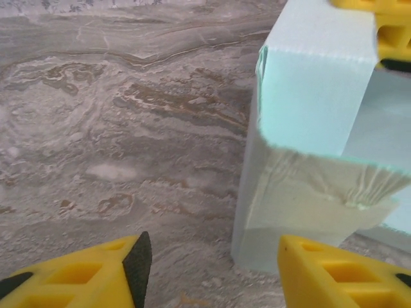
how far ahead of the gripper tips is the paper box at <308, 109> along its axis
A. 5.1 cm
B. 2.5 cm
B.
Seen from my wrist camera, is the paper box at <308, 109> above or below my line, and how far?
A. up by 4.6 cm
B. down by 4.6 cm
A.
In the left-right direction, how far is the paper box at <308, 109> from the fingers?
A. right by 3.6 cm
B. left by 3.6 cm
A.
